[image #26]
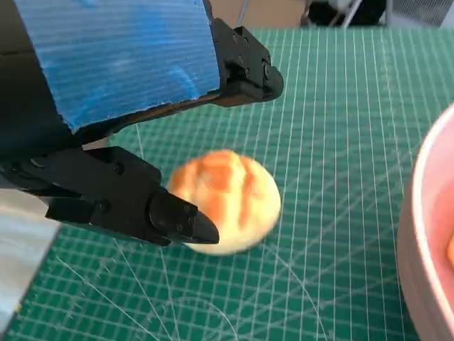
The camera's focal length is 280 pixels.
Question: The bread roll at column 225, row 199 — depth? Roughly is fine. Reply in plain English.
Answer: Along the camera's viewing axis, the bread roll at column 225, row 199 is 16 cm out.

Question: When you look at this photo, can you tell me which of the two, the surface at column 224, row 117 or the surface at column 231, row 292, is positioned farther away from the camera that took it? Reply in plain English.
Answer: Of the surface at column 224, row 117 and the surface at column 231, row 292, the more distant from the viewpoint is the surface at column 224, row 117.

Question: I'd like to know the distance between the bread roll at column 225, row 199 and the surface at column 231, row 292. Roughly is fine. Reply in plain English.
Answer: The direct distance between the bread roll at column 225, row 199 and the surface at column 231, row 292 works out to 7 cm.

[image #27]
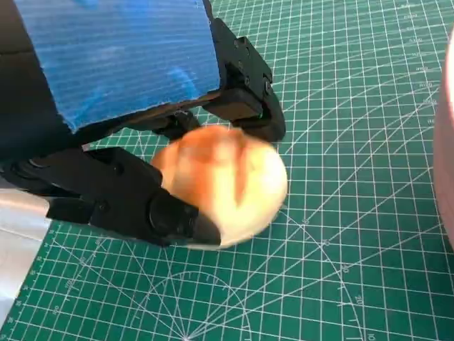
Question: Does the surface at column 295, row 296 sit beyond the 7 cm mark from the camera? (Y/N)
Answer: Y

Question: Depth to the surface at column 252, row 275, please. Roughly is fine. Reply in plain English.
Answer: Seen from the camera, the surface at column 252, row 275 lies at a depth of 15 cm.

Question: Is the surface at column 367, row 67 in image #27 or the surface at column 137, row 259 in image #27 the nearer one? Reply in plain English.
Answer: Comparing the surface at column 367, row 67 in image #27 with the surface at column 137, row 259 in image #27, the nearer to the camera is the surface at column 137, row 259 in image #27.

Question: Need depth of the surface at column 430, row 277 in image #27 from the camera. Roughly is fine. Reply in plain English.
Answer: The estimated depth of the surface at column 430, row 277 in image #27 from the camera is 13 cm.

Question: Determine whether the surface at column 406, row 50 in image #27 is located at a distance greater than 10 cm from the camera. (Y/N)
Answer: Y

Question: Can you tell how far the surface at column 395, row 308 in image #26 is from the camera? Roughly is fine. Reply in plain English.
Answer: The range from the camera to the surface at column 395, row 308 in image #26 is 17 cm.

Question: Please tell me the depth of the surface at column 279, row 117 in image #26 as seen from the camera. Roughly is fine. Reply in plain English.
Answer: The surface at column 279, row 117 in image #26 lies at roughly 26 cm from the camera.

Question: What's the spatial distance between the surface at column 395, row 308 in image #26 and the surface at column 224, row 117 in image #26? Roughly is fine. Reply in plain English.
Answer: The segment joining the surface at column 395, row 308 in image #26 and the surface at column 224, row 117 in image #26 has a length of 20 cm.

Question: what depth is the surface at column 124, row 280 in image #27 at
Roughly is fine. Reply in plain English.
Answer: The distance between the lens and the surface at column 124, row 280 in image #27 is 17 cm.

